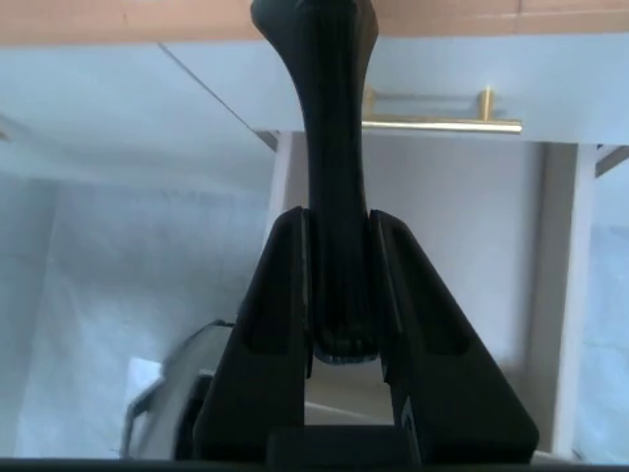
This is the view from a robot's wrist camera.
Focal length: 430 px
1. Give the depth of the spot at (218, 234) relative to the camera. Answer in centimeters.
approx. 114.5 centimeters
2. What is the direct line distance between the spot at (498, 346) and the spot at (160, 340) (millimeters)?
approx. 885 millimeters
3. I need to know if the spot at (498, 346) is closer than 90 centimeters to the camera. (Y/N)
Y
